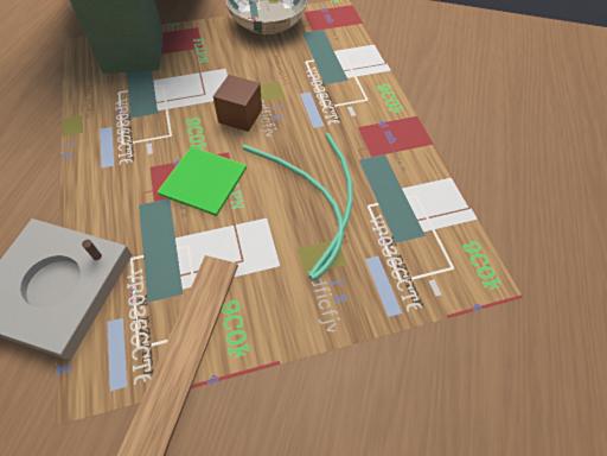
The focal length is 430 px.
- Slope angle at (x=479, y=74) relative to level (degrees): 0
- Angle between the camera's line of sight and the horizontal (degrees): 58
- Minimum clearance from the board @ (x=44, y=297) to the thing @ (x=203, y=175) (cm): 6
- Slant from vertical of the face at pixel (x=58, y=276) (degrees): 90
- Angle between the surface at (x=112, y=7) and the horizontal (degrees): 90
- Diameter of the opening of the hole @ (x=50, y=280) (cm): 4
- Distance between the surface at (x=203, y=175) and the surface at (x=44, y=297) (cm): 16
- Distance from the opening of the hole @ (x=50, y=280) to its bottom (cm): 1
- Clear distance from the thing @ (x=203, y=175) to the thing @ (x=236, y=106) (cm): 4
